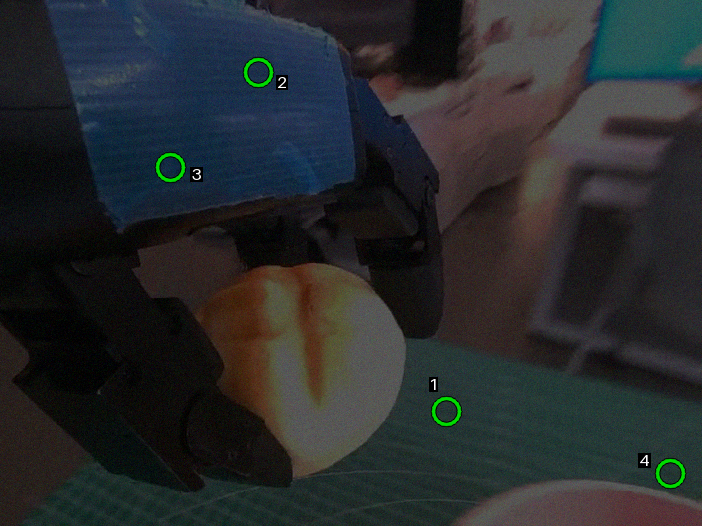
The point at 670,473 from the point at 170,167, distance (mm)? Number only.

367

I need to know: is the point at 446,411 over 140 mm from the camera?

Yes

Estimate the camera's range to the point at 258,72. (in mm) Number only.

68

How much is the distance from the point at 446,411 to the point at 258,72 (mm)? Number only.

314

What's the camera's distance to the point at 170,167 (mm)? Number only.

60

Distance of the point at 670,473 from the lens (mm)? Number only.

288

